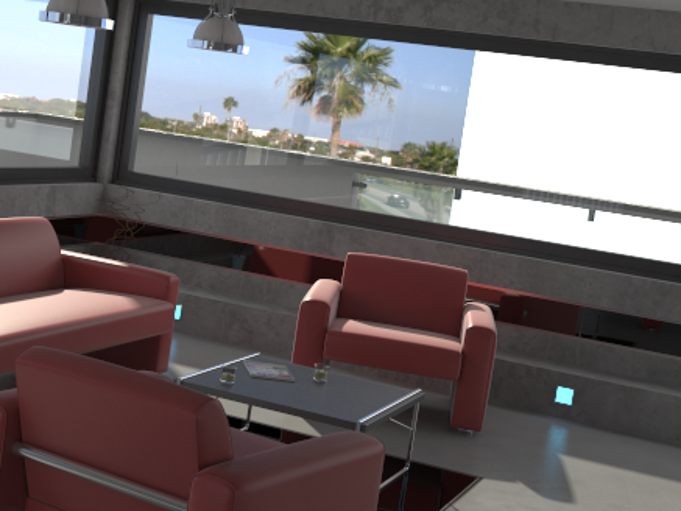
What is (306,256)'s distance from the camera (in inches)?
406

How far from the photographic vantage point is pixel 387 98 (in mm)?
10235

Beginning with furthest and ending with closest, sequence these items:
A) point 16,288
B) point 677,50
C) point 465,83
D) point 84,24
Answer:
point 465,83 → point 677,50 → point 16,288 → point 84,24

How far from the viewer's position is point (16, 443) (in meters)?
4.85

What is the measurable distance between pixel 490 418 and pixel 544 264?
4.26 feet

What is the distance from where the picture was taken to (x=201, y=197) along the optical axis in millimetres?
10679

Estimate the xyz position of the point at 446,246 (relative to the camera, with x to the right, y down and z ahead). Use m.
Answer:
(0.74, -0.06, 9.96)

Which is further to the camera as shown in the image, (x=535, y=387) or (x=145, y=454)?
(x=535, y=387)

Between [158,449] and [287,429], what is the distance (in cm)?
338

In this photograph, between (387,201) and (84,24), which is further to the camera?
(387,201)

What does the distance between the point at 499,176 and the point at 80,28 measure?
3314mm

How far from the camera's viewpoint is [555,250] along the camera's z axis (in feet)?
32.3

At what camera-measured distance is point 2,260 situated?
800cm

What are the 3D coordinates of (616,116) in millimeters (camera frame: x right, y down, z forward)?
(1861, -955, 9723)

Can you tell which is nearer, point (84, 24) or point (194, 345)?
point (84, 24)

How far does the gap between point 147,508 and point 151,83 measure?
6.63 metres

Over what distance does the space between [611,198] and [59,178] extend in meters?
4.00

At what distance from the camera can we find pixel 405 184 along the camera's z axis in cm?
1023

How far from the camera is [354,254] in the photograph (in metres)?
9.26

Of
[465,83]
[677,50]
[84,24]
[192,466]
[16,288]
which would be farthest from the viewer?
[465,83]

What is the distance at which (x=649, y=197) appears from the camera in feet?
31.8

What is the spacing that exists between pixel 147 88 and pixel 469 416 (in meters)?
4.06

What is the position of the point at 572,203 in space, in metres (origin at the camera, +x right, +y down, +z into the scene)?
(1.59, -0.37, 9.85)
